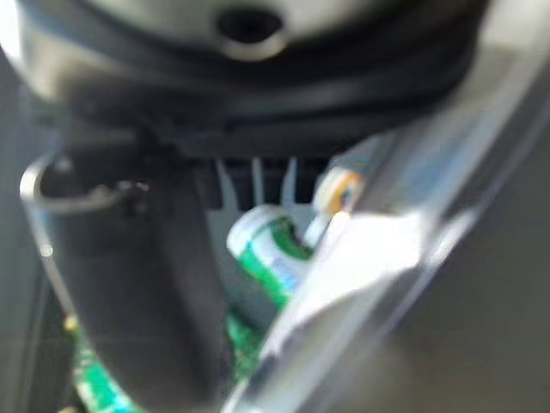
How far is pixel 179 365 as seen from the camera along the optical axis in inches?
2.89

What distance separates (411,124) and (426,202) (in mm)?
22

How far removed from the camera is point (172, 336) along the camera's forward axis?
69 mm

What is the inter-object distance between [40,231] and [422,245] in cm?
9.2

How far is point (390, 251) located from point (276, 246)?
0.329ft

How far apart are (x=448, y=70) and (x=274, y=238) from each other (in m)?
0.138

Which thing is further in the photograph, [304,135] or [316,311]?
[316,311]

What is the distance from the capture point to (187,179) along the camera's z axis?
0.074m

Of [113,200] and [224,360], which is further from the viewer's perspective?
[224,360]

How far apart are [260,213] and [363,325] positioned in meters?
0.110

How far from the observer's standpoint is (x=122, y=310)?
0.203 ft

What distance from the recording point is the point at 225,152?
0.235ft

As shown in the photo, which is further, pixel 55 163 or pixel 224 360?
pixel 224 360

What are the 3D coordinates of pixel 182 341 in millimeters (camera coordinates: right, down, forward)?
(-25, 34, 71)

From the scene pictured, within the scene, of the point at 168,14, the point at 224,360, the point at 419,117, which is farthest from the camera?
the point at 224,360

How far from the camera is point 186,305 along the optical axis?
0.227 feet

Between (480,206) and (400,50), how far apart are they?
92 millimetres

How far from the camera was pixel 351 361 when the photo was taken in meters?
0.088

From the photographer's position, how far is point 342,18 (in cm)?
4.1

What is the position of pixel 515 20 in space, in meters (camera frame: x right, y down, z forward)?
(0.055, -0.045, 0.058)

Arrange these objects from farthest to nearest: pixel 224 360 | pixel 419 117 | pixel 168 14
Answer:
pixel 224 360
pixel 419 117
pixel 168 14

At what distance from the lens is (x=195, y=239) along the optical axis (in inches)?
2.99

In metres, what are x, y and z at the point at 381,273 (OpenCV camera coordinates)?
(0.033, 0.017, 0.080)
